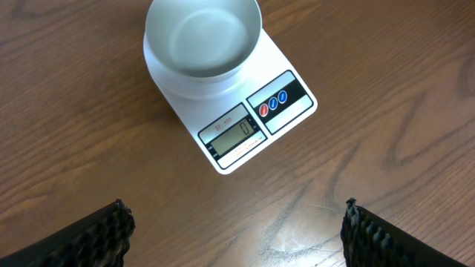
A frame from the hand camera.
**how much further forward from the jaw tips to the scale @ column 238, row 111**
20.7 centimeters

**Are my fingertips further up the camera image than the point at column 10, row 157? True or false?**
false

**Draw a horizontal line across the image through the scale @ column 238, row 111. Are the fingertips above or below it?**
below

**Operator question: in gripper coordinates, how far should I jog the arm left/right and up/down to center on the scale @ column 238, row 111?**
left 0.1 centimeters and down 3.4 centimeters

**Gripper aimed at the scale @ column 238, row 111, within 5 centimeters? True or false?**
true

